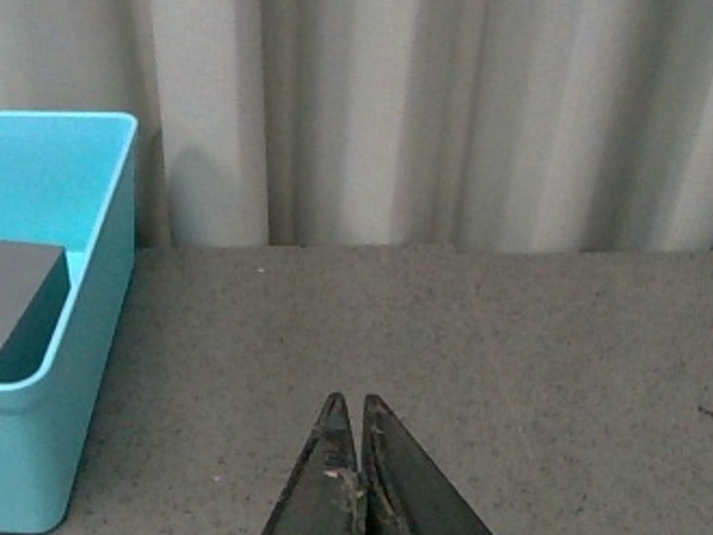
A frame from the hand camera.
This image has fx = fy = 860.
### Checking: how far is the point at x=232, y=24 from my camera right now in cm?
about 49.1 cm

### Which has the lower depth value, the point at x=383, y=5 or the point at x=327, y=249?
the point at x=383, y=5

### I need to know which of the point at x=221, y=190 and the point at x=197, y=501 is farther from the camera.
the point at x=221, y=190

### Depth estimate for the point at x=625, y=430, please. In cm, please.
about 46.6 cm

